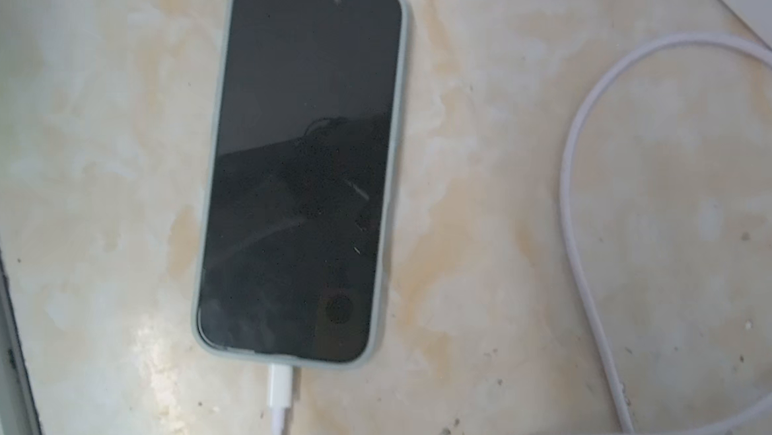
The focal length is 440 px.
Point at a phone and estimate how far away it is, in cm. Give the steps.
Position in the image: (287, 304)
Endpoints: (212, 158), (391, 178)
Span in pixels = sqrt((391 - 212)^2 + (178 - 158)^2) = 180 px
Physical span ≈ 7.4 cm
Distance from the camera = focal length * physical span / span in pixels = 440 * 7.4 / 180 = 18.1 cm
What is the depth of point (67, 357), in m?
0.18
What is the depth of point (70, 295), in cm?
18.1
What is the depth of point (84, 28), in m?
0.19
